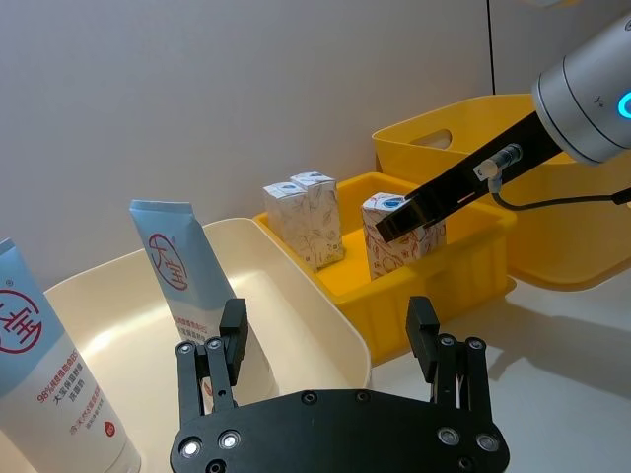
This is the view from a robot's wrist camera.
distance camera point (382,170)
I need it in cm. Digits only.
51.5

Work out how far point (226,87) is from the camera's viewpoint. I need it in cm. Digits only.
43.4

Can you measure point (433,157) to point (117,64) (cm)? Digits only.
33.2

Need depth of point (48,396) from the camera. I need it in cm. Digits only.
22.0

